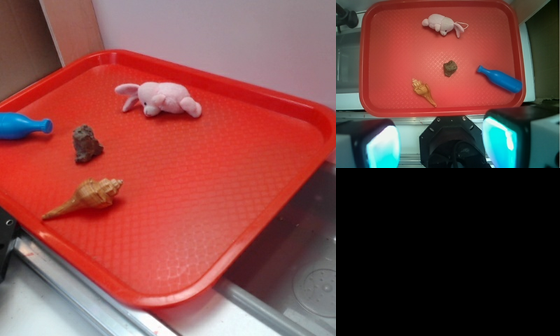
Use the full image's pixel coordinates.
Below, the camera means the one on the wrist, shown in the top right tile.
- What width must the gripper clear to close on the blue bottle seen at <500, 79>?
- 35 mm
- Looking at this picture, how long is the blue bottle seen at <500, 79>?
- 120 mm
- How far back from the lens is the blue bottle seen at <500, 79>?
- 281 mm
